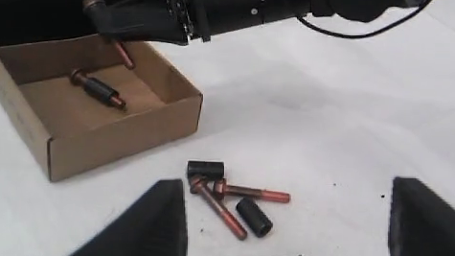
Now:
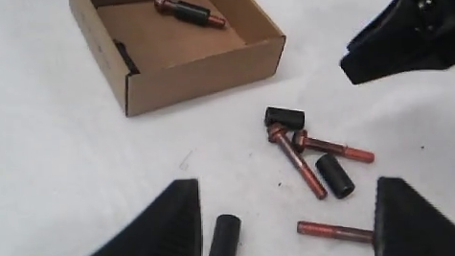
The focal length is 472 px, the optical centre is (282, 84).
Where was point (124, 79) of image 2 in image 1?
[45, 144]
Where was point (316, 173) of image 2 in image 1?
[236, 216]
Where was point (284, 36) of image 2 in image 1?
[200, 95]
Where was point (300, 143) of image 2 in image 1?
[220, 190]
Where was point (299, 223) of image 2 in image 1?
out of view
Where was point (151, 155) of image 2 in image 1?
[75, 216]
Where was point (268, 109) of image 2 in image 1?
[189, 163]
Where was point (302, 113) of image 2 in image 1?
[221, 163]
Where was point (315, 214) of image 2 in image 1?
[236, 253]
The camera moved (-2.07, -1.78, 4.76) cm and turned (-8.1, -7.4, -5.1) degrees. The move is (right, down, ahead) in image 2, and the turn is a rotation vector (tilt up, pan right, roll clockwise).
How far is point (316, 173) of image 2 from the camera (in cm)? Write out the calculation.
Same point in image 1: (236, 216)
Lens distortion: small
Without the rotation = (236, 216) rotated by (8.1, 7.4, 5.1) degrees = (289, 144)
Disparity in y = 144 - 173 = -29 px
Pixels from centre = 144 - 84 = 60 px
Depth = (focal length · move down - pixels from centre · move ahead) / disparity = (472 · (-1.78) - 60 · 4.76) / (-29) = (-840.16 - 285.6) / (-29) = -1125.76 / (-29) = 38.8 cm
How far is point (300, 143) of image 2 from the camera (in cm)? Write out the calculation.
Same point in image 1: (220, 190)
Lens distortion: small
Without the rotation = (220, 190) rotated by (8.1, 7.4, 5.1) degrees = (276, 118)
Disparity in y = 118 - 143 = -25 px
Pixels from centre = 118 - 84 = 34 px
Depth = (focal length · move down - pixels from centre · move ahead) / disparity = (472 · (-1.78) - 34 · 4.76) / (-25) = (-840.16 - 161.84) / (-25) = -1002 / (-25) = 40.1 cm
